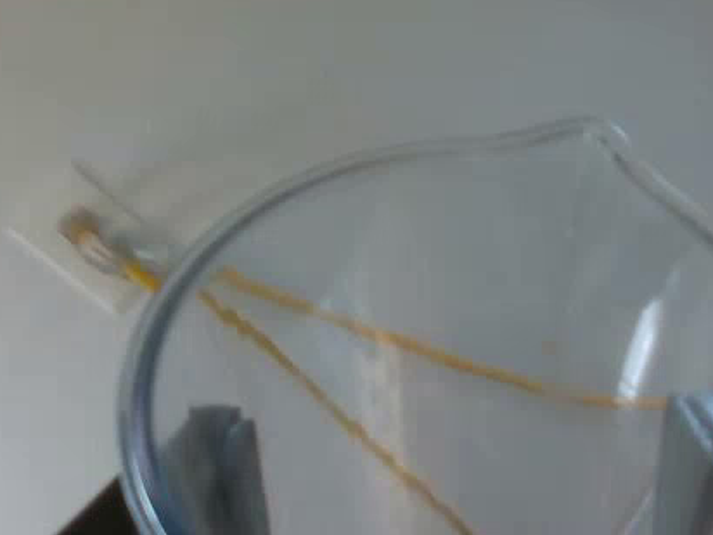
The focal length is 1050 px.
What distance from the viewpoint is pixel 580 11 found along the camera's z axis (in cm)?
102.4

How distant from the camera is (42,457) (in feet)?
3.18

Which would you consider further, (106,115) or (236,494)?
(106,115)

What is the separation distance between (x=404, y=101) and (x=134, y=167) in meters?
0.26

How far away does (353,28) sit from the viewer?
991 mm

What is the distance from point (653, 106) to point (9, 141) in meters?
0.61

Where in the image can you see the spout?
(608, 134)

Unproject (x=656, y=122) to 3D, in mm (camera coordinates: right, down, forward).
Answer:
(304, -147, 1043)

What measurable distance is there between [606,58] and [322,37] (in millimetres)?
285

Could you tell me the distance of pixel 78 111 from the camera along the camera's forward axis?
94.6 centimetres

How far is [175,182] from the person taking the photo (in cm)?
97.4

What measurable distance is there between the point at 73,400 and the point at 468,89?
0.47m

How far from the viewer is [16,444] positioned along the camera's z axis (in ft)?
3.16

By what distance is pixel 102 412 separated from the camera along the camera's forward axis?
3.212 ft

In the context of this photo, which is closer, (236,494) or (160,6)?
(236,494)

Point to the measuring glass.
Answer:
(469, 373)

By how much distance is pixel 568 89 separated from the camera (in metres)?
1.03

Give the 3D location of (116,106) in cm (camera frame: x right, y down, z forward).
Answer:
(-21.3, -14.4, 95.4)
